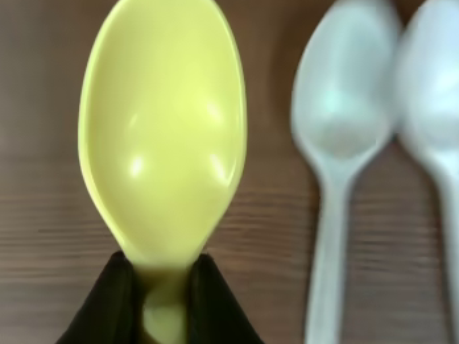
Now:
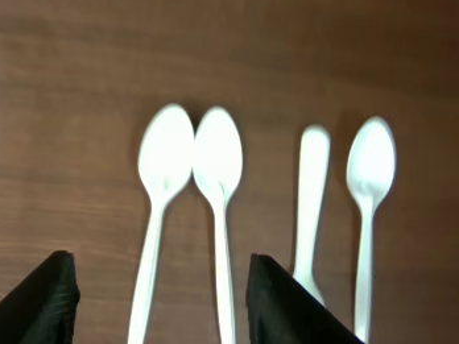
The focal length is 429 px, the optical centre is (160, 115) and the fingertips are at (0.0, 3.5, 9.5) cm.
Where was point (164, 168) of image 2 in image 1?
[340, 114]
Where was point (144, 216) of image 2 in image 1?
[311, 202]
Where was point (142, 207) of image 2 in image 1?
[307, 186]
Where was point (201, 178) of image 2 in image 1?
[419, 122]
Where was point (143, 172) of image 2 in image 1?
[302, 125]
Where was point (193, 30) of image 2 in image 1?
out of view
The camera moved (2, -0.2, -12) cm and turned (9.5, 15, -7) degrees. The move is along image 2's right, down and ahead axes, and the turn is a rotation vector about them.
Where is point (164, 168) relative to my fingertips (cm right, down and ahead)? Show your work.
In image 1: (340, 114)
Lens distortion: small
With the camera's turn undone = (340, 114) rotated by (-9.5, -15, 7) degrees = (215, 198)
Parallax in x = 215 - 164 = 51 px
Pixels from centre = 215 - 160 = 55 px
Depth = (focal length · move right - pixels from centre · move ahead) / parallax = (429 · 2 - 55 · (-12)) / 51 = (858 - (-660)) / 51 = 1518 / 51 = 29.8 cm
Right of the camera = (x - centre x) · depth / focal length = (164 - 160) · 29.8 / 429 = 0.3 cm
Down from the camera = (y - centre y) · depth / focal length = (168 - 115) · 29.8 / 429 = 3.7 cm
From the fingertips = (right, down, depth) - fingertips = (0.3, 3.7, 29.8) - (0.0, 3.5, 9.5) = (0.3, 0.2, 20.3) cm
Between the fingers? no
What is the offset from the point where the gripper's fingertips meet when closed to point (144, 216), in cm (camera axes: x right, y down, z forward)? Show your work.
In image 1: (311, 202)
Lens distortion: small
With the camera's turn undone = (311, 202) rotated by (-9.5, -15, 7) degrees = (182, 284)
Parallax in y = 284 - 216 = 68 px
Pixels from centre = 284 - 115 = 169 px
Depth = (focal length · move down - pixels from centre · move ahead) / parallax = (429 · (-0.2) - 169 · (-12)) / 68 = (-85.8 - (-2028)) / 68 = 1942.2 / 68 = 28.6 cm
Right of the camera = (x - centre x) · depth / focal length = (144 - 160) · 28.6 / 429 = -1.1 cm
Down from the camera = (y - centre y) · depth / focal length = (216 - 115) · 28.6 / 429 = 6.7 cm
From the fingertips = (right, down, depth) - fingertips = (-1.1, 6.7, 28.6) - (0.0, 3.5, 9.5) = (-1.1, 3.2, 19.1) cm
Between the fingers? no
